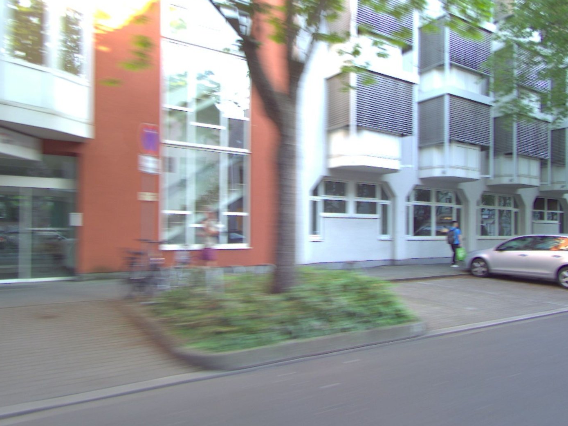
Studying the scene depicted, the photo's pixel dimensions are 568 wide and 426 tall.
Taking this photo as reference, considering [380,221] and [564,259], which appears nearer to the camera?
[564,259]

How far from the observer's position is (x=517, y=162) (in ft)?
61.2

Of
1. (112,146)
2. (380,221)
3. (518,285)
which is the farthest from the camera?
(380,221)

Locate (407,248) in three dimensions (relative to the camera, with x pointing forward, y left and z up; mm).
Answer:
(16572, -4934, -1385)

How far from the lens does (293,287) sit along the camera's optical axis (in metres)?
5.60

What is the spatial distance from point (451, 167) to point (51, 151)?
13.6 meters

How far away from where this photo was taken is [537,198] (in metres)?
22.6

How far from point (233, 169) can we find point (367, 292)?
34.6 feet

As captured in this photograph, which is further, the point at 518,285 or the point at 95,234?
the point at 518,285

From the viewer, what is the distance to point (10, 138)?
8305mm

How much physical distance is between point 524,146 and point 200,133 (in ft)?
48.2

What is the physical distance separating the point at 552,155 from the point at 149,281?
21.1 metres

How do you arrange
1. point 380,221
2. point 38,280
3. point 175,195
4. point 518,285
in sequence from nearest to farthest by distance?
point 38,280, point 518,285, point 175,195, point 380,221

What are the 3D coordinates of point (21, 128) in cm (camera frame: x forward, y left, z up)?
(844, 575, 179)

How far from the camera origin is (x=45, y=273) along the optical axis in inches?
399

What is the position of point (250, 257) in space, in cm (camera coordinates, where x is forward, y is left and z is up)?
(1234, 105, -133)

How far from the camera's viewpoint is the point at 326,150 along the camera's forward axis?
13817 millimetres

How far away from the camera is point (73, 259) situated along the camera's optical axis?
9961mm

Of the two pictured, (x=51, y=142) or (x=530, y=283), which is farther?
(x=530, y=283)

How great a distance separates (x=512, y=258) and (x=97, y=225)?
1209 cm

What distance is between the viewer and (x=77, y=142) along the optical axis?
9.61m

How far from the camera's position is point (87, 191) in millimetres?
9718

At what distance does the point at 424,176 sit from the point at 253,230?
812 centimetres
